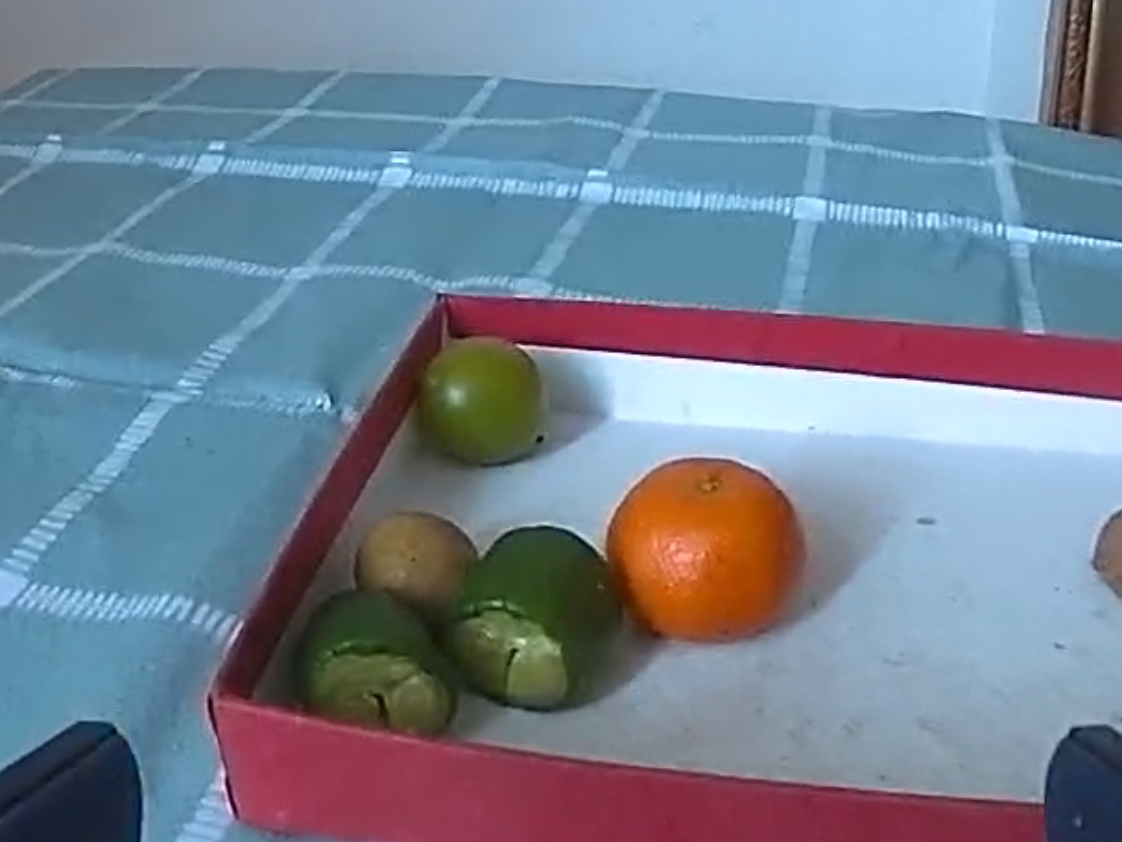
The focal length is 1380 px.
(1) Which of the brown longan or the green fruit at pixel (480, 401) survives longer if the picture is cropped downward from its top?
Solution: the brown longan
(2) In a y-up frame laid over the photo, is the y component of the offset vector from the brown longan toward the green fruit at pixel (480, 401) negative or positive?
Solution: positive
